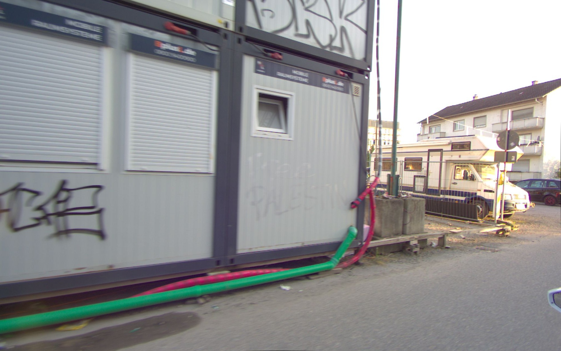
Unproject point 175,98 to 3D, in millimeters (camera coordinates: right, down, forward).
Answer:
(-1199, -850, 3228)

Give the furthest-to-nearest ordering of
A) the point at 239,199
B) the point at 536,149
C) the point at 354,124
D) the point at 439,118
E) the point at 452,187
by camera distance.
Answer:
the point at 439,118
the point at 536,149
the point at 452,187
the point at 354,124
the point at 239,199

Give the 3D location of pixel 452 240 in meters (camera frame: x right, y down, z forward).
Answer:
(4.01, 1.43, 6.78)

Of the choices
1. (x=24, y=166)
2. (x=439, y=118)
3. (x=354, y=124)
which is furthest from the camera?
(x=439, y=118)

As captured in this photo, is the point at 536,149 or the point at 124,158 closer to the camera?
the point at 124,158

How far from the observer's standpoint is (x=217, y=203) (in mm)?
3490

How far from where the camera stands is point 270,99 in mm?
4131

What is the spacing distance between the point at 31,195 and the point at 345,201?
3.90 metres

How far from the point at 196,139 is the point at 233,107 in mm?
614

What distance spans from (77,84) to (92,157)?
684mm

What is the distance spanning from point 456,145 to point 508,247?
573cm

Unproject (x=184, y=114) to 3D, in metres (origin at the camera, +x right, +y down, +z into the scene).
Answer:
(-1.12, -0.69, 3.28)

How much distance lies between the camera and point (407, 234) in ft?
18.5

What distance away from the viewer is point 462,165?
12.2 metres

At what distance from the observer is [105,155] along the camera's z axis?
2.91 metres

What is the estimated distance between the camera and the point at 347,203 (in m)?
4.67

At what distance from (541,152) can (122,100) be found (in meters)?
40.2

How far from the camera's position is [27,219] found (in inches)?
104

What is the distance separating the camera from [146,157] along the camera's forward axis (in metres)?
3.10

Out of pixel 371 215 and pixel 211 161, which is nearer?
pixel 211 161

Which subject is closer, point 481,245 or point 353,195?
point 353,195

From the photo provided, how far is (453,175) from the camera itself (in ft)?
37.7

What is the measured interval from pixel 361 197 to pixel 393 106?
2287 millimetres
